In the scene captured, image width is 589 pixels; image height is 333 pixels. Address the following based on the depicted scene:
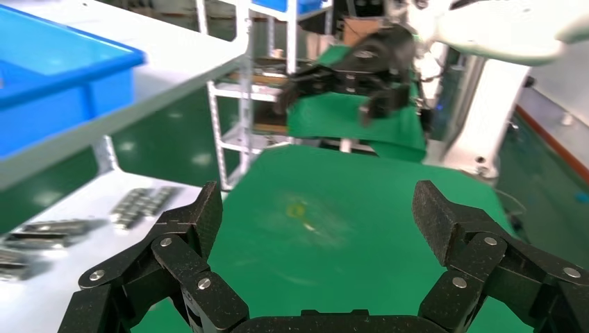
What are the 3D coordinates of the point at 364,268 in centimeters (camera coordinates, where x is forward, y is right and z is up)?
(58.6, 13.4, -19.1)

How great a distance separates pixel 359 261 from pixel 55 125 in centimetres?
52.6

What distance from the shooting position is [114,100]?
0.366 m

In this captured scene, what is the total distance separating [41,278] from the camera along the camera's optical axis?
0.535 m

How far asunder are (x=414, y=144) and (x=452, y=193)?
93.3 cm

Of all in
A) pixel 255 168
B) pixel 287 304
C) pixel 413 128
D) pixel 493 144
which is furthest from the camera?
pixel 493 144

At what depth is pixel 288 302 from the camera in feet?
1.688

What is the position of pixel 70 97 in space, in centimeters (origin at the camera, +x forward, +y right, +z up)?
(30.9, -23.2, 7.5)

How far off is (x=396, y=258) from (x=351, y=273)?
0.346 feet

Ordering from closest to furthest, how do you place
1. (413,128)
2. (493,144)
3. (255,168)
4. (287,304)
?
(287,304) < (255,168) < (413,128) < (493,144)

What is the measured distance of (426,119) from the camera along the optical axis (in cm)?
200.0

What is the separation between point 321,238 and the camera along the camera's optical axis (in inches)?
25.50

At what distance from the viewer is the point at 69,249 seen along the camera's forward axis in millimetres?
594

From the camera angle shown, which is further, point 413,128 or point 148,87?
point 413,128

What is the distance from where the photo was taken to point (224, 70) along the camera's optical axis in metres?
0.618

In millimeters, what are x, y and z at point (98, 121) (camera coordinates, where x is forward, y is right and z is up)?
(347, -228, 56)

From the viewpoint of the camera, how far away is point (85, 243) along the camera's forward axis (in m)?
0.607

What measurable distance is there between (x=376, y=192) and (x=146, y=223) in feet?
1.840

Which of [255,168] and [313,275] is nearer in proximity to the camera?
[313,275]

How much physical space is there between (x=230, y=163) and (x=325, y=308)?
7.815ft

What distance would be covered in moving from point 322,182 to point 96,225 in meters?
0.544

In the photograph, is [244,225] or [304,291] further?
[244,225]

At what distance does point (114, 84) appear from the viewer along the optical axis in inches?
14.05
